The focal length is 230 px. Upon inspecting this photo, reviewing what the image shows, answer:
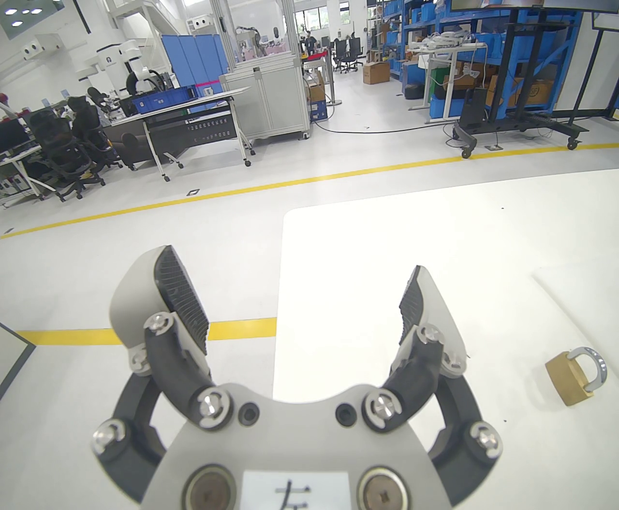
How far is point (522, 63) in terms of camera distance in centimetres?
209.1

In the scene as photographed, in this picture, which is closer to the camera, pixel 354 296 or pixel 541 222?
pixel 354 296

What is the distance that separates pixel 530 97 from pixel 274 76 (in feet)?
9.585

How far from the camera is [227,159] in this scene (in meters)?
3.013

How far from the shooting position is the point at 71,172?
319.6 cm

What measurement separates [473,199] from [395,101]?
4.464 metres

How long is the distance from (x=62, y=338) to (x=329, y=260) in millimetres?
1902

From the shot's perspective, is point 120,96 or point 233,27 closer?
point 233,27

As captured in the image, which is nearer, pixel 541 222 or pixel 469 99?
pixel 541 222

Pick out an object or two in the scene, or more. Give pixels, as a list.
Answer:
- padlock [572,377]

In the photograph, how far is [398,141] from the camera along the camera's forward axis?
2.540 m

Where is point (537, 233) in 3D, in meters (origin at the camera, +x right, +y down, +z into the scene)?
(0.386, -0.035, 0.353)

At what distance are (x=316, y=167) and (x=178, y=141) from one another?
1.804 meters

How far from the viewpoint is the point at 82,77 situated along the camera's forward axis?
3.151 meters

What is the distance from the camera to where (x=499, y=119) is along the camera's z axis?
216.8 cm

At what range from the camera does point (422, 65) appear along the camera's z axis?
3.321 metres

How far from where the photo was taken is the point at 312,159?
2564mm

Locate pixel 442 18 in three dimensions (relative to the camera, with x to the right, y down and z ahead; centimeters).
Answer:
(201.0, -336.9, 294.6)
